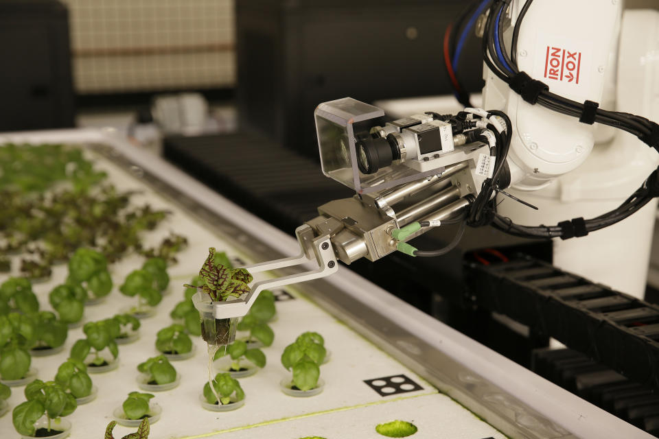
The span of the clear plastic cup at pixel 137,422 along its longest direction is 0.2 ft.
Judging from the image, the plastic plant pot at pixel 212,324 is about 0.2 ft long.
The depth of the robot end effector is 4.7 ft.
